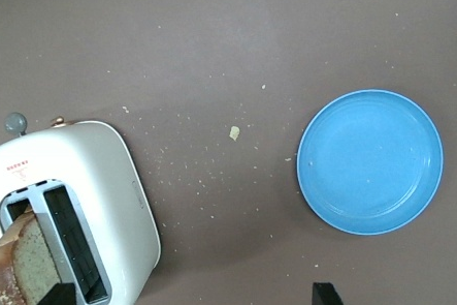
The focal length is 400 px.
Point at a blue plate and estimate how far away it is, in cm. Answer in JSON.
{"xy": [369, 151], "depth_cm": 55.4}
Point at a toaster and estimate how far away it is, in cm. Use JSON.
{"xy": [69, 171], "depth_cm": 40.6}
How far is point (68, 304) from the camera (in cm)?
14.3
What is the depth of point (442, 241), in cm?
57.0
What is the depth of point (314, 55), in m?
0.55
